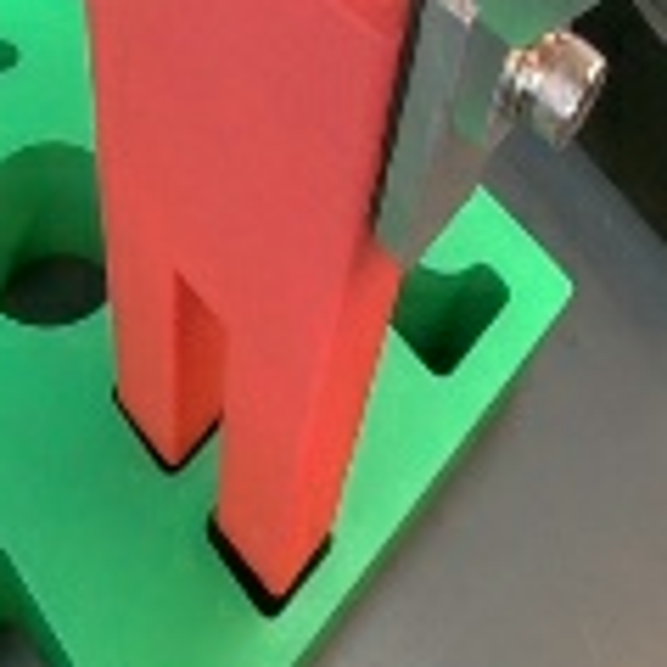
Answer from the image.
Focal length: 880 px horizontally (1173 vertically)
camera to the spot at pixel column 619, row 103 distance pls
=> ~367 mm
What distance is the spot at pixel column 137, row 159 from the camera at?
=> ~166 mm
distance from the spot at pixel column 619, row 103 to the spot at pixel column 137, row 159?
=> ~256 mm
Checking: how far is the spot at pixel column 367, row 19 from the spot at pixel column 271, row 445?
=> ~93 mm
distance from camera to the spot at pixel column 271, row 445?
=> ~187 mm
